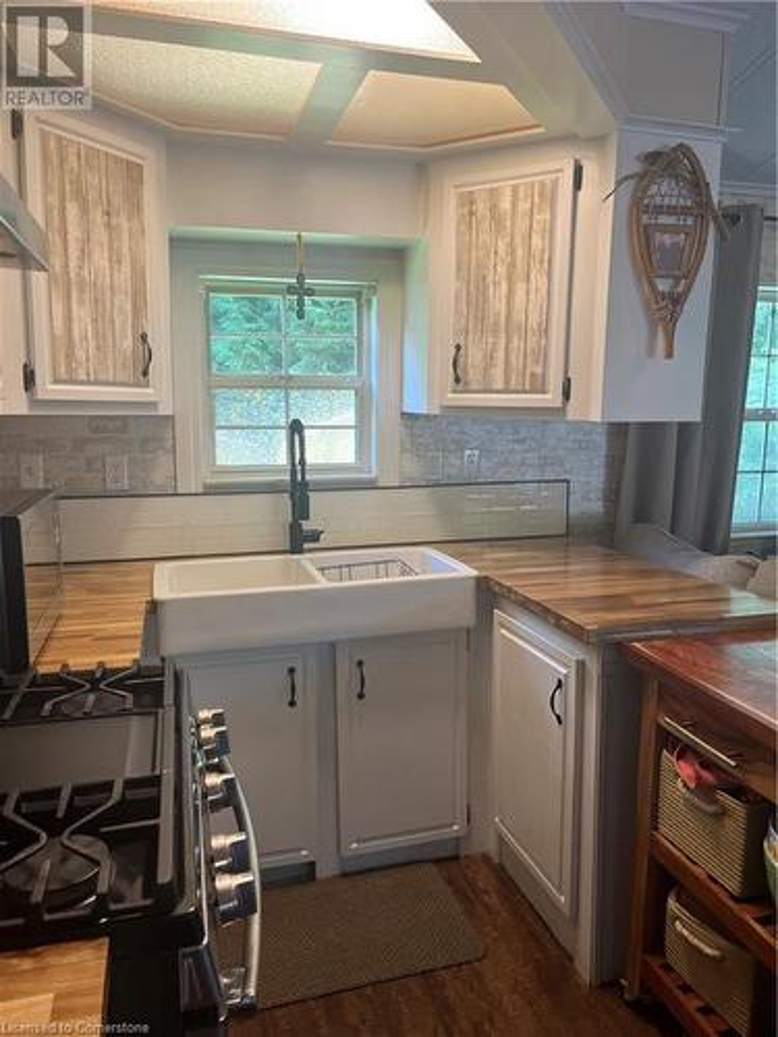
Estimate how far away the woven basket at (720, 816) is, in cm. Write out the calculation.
Edges: (664, 749), (759, 896)
Physical size ≈ 35.4 cm
Size in the image = √((759 - 664)² + (896 - 749)²) = 175 px
Focal length ≈ 740 px
Distance from the camera = focal length · physical size / size in the image = 740 · 35.4 / 175 = 149.7 cm
